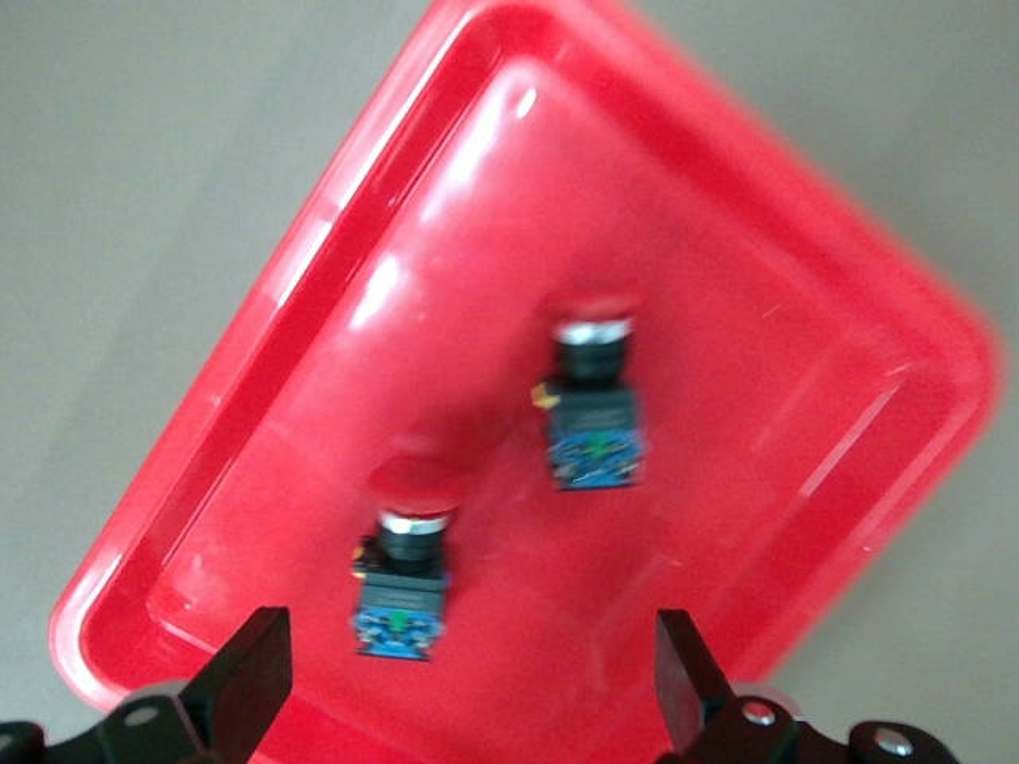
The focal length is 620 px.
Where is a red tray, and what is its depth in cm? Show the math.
Location: (538, 152)
Endpoints: (253, 288), (796, 639)
Span in the image = √((796 − 253)² + (639 − 288)²) = 647 px
True span ≈ 26.1 cm
Distance from the camera = focal length × true span / span in the image = 620 × 26.1 / 647 = 25.0 cm
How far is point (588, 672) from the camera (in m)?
0.291
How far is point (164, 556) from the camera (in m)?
0.259
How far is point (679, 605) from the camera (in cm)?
28.6
